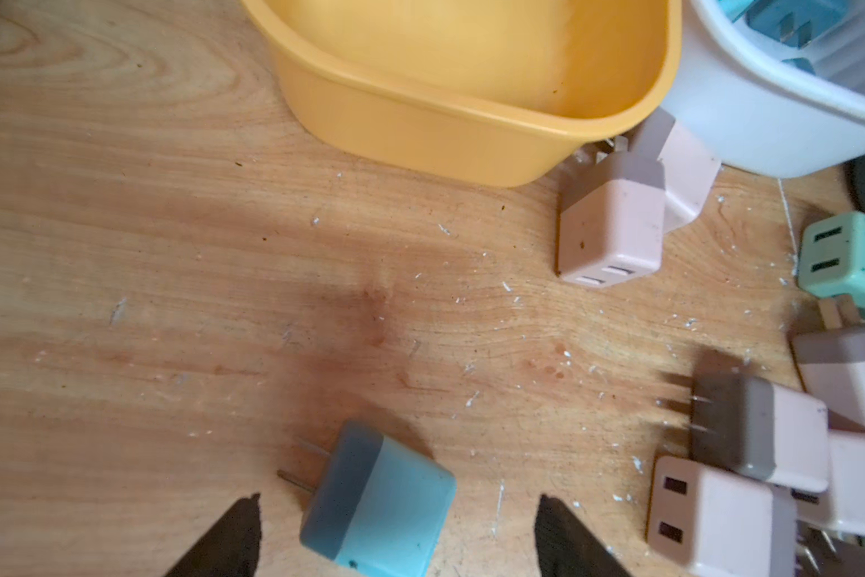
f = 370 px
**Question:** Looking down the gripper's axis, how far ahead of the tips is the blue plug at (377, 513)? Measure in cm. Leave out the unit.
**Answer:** 1.9

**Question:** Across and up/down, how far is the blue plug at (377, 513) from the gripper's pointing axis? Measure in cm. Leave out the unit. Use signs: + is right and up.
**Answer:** -0.5, -2.7

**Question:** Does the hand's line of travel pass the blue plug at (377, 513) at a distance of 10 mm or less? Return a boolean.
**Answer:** False

